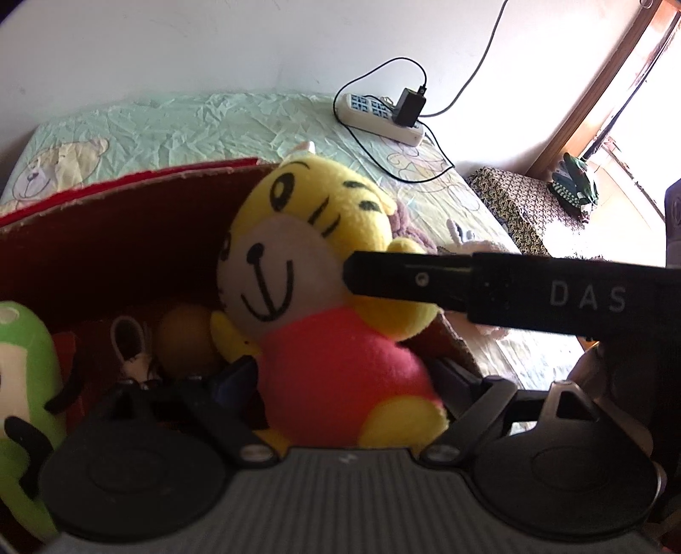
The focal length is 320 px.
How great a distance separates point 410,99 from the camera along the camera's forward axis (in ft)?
1.574

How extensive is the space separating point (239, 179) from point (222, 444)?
0.513 feet

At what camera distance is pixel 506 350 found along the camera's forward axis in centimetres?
34.3

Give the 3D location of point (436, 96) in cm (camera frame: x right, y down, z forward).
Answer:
(22.3, -48.6, 70.2)

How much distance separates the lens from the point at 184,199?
6.44 inches

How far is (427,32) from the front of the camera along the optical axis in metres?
0.515

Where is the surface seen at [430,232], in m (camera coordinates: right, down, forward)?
(0.108, -0.069, 0.420)

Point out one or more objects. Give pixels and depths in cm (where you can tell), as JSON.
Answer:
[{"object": "green toy", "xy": [26, 384]}, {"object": "yellow tiger toy", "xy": [324, 298], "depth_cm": 13.5}]

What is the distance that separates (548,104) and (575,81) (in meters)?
0.184

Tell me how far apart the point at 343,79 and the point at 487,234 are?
426mm

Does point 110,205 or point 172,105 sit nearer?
point 110,205

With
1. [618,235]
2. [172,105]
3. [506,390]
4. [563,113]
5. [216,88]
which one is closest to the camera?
[506,390]

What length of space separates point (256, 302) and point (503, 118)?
1.077 m

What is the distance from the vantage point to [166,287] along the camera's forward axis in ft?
0.674

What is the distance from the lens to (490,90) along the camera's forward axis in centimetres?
74.3

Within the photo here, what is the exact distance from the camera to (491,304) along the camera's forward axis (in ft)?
0.236

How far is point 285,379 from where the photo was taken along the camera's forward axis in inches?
4.95

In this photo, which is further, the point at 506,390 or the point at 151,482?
the point at 506,390
